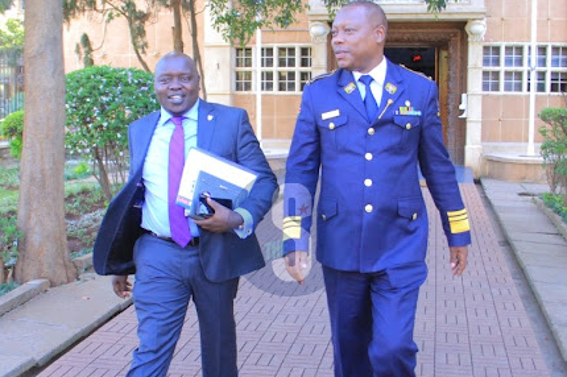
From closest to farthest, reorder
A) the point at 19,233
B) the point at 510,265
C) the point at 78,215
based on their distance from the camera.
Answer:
the point at 19,233 < the point at 510,265 < the point at 78,215

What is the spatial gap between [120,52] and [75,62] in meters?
1.12

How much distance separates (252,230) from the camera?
3879mm

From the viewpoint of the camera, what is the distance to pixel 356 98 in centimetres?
366

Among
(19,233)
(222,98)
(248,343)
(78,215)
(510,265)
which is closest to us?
(248,343)

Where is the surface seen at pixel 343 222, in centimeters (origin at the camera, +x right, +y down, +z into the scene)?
(27, 15, 364)

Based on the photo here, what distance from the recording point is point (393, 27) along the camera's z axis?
1810cm

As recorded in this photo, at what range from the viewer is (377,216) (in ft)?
11.8

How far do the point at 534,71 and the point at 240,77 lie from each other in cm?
664

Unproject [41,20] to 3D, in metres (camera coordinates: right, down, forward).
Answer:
(-2.15, -1.49, 7.18)

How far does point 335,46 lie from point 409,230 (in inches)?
35.4

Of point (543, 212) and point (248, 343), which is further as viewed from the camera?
point (543, 212)

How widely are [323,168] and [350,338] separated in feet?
2.65

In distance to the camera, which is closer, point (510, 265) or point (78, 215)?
point (510, 265)

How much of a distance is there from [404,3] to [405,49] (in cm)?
445

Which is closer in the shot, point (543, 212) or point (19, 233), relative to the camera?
point (19, 233)

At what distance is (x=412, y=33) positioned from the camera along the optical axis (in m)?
18.3

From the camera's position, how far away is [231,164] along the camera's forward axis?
3.74 metres

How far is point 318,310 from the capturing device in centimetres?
676

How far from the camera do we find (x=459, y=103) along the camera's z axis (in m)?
18.3

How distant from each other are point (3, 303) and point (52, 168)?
4.56 feet

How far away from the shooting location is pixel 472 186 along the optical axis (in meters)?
15.3

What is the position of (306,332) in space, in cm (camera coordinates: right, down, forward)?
(18, 110, 610)
